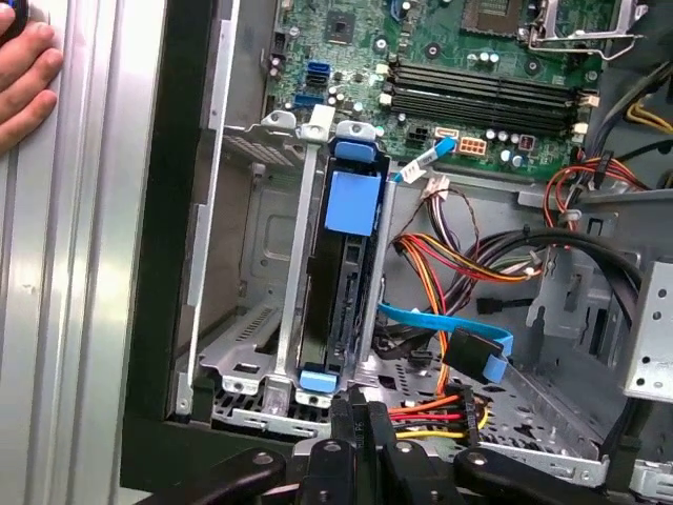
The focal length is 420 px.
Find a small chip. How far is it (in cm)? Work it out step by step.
Position in the image: (340, 26)
Edge pixels: (326, 26), (353, 29)
Size in pixels = √((353 − 326)² + (29 − 26)²) = 27 px
Real size ≈ 2.0 cm
Distance = focal length × real size ÷ size in pixels = 420 × 2.0 ÷ 27 = 31.1 cm
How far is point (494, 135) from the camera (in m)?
0.306
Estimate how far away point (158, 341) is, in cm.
17.7
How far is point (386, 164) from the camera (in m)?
0.191
